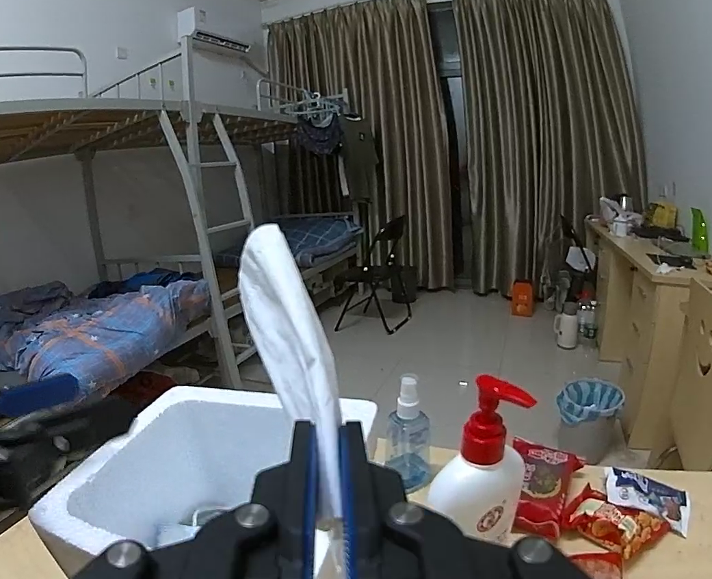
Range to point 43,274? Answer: Approximately 1.92 m
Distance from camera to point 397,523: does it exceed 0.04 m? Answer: Yes
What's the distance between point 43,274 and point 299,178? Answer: Approximately 2.56 m
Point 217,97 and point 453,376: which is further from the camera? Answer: Point 217,97
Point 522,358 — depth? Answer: Approximately 2.30 m
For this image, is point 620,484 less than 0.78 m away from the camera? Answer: Yes
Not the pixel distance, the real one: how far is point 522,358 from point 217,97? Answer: Approximately 3.08 m
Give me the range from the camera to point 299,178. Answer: Approximately 3.94 m
